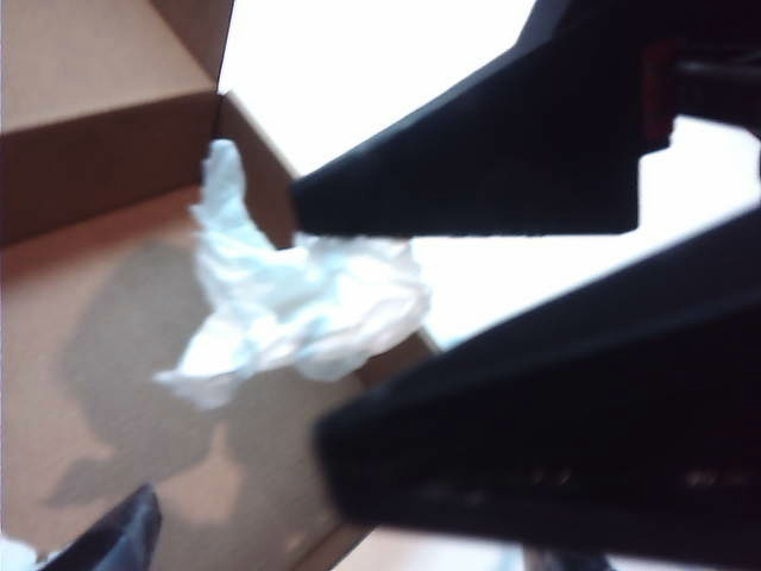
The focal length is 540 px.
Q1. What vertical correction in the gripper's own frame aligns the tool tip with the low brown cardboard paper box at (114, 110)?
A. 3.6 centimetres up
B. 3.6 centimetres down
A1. A.

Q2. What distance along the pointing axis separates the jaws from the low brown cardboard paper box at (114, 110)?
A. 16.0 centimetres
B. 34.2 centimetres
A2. A.

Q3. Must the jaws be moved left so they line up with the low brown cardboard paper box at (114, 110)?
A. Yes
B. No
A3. A.

